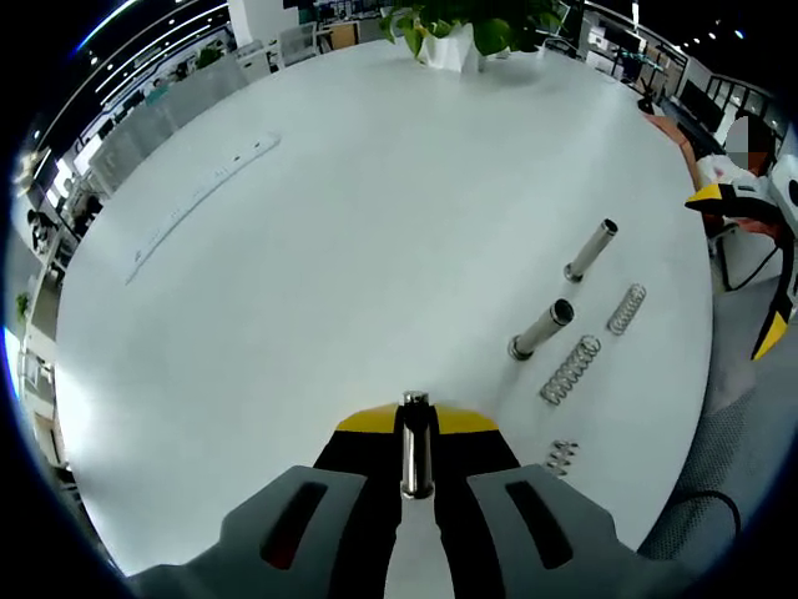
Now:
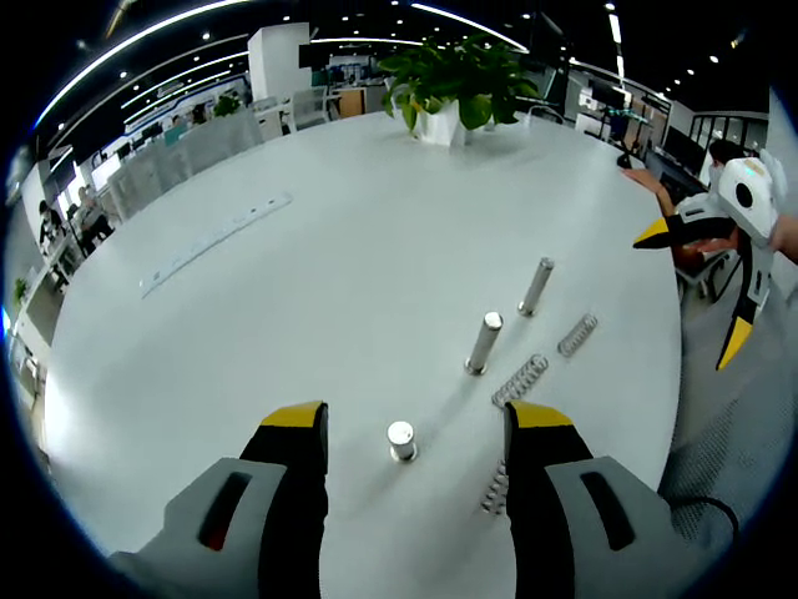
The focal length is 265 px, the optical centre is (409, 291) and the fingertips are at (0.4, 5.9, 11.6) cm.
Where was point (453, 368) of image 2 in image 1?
[496, 351]
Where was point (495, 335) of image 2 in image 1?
[560, 326]
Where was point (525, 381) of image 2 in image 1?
[577, 368]
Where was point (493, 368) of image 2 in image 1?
[540, 352]
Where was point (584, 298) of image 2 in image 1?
[629, 264]
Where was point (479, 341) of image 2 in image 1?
[536, 325]
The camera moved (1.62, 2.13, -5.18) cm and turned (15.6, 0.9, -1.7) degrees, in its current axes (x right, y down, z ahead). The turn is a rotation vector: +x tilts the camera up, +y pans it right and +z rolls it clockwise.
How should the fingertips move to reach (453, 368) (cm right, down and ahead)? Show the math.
Match in image 1: (496, 351)
Lens distortion: small
With the camera's turn undone = (496, 351) rotated by (-15.6, -0.9, 1.7) degrees = (497, 436)
Shift in y = 436 - 368 = 68 px
Pixels from centre = 436 - 291 = 145 px
Depth = (focal length · move down - pixels from centre · move ahead) / shift = (265 · 2.13 - 145 · (-5.18)) / 68 = (564.45 - (-751.1)) / 68 = 1315.55 / 68 = 19.3 cm
Right of the camera ≈ 3.3 cm
Down from the camera ≈ 5.9 cm
From the fingertips = (right, down, depth) - fingertips = (3.3, 5.9, 19.3) - (0.4, 5.9, 11.6) = (2.9, 0.0, 7.7) cm
Between the fingers? no
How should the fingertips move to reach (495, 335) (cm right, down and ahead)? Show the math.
Match in image 1: (560, 326)
Lens distortion: significant, but it mostly cancels in the depth
With the camera's turn undone = (560, 326) rotated by (-15.6, -0.9, 1.7) degrees = (564, 408)
Shift in y = 408 - 335 = 73 px
Pixels from centre = 408 - 291 = 117 px
Depth = (focal length · move down - pixels from centre · move ahead) / shift = (265 · 2.13 - 117 · (-5.18)) / 73 = (564.45 - (-606.06)) / 73 = 1170.51 / 73 = 16.0 cm
Right of the camera ≈ 5.5 cm
Down from the camera ≈ 2.7 cm
From the fingertips = (right, down, depth) - fingertips = (5.5, 2.7, 16.0) - (0.4, 5.9, 11.6) = (5.1, -3.2, 4.4) cm
Between the fingers? no
